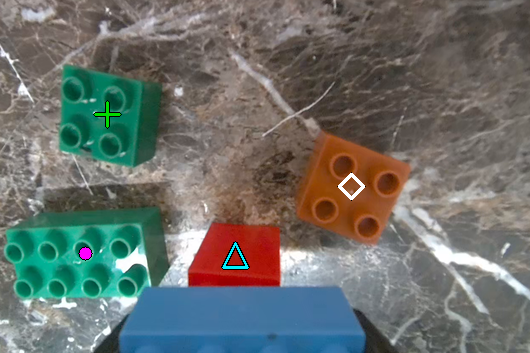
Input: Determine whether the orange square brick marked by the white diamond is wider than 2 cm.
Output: yes
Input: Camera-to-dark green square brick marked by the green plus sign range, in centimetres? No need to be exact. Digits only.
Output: 11
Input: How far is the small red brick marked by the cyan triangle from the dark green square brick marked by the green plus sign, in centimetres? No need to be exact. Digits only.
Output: 7
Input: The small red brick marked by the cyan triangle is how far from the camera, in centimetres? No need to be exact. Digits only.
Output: 11
